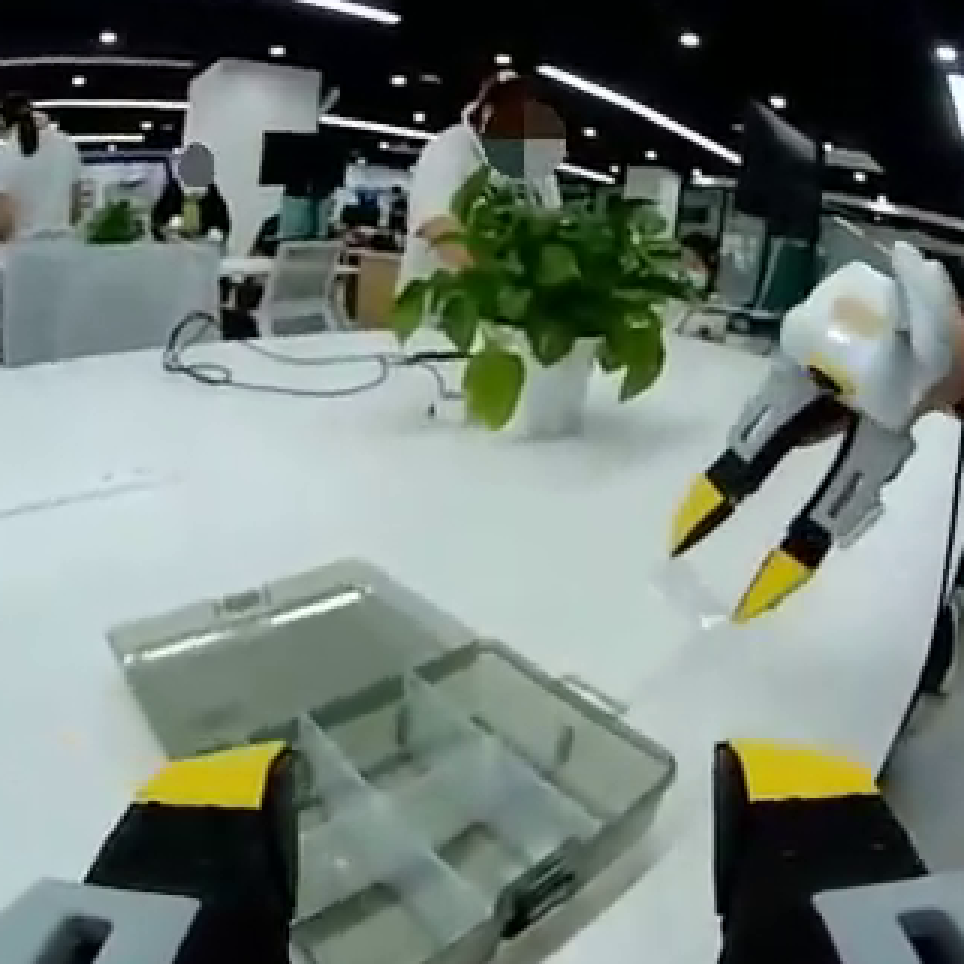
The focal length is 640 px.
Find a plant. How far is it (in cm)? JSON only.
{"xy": [576, 275], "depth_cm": 66.2}
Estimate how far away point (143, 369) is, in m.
0.885
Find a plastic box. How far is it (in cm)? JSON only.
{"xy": [474, 781], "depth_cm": 24.8}
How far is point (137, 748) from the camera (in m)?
0.245
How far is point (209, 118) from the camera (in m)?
4.558
